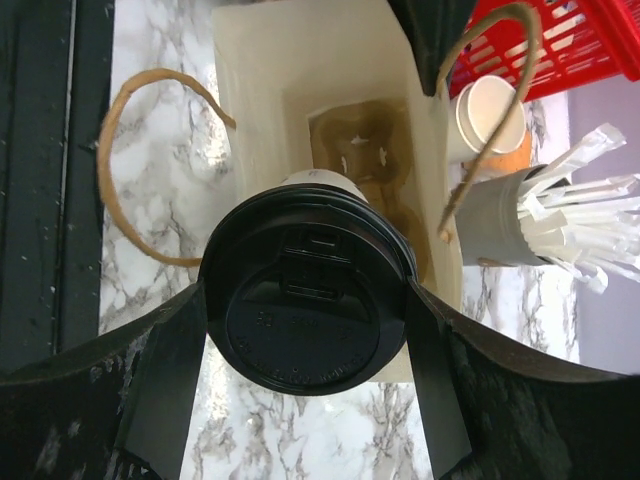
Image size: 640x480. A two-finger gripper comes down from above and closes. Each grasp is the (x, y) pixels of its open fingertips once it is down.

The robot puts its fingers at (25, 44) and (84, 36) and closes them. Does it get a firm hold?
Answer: No

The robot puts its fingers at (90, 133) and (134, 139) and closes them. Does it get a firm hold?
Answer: Yes

